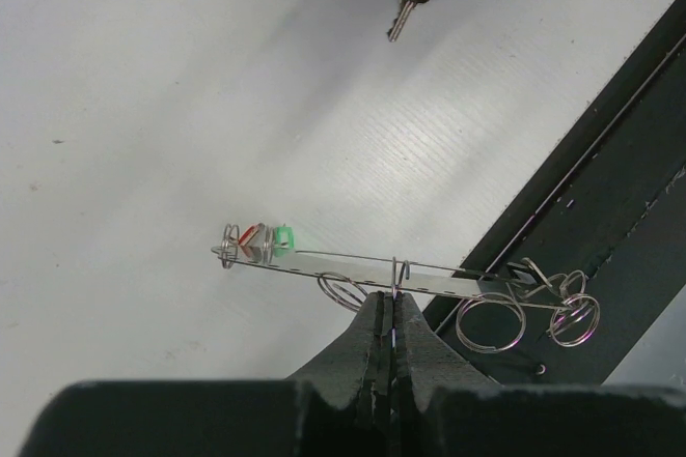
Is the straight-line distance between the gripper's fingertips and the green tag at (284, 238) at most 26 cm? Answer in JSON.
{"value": true}
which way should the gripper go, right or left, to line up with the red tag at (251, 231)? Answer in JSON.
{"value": "left"}
